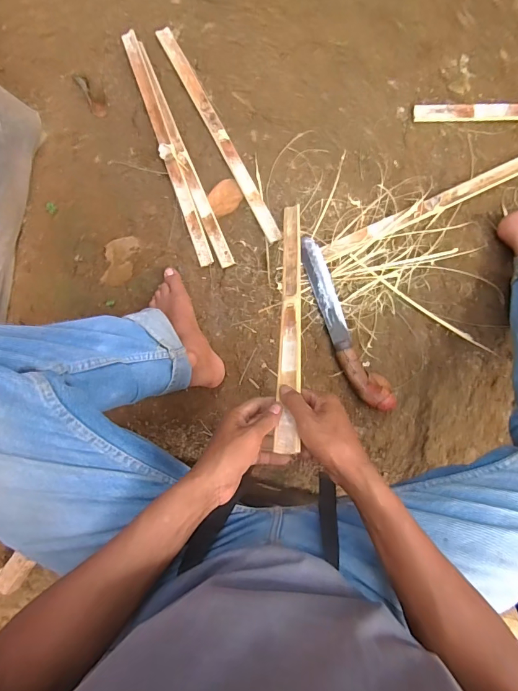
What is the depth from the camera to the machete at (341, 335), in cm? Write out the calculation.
Edge pixels: (301, 238), (388, 411)
Physical size across the view ~ 35.0 cm
Size in the image = sqrt((388 - 301)**2 + (411 - 238)**2) = 194 px
Focal length ~ 380 px
Distance = focal length * physical size / size in the image = 380 * 35.0 / 194 = 68.6 cm
